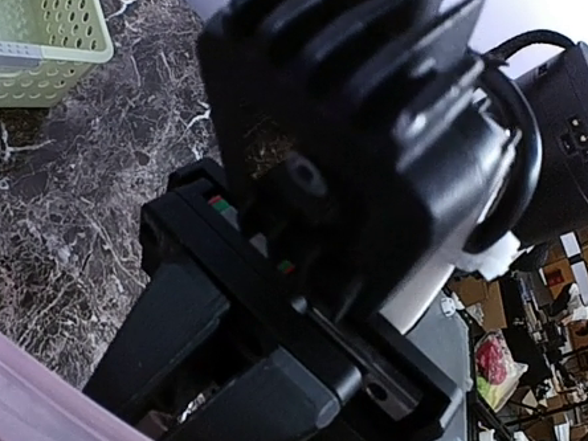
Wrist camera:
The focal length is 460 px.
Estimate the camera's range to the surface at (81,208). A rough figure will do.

33 cm.

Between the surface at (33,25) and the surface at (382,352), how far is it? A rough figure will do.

41 cm.

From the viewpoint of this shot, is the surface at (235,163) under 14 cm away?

Yes.

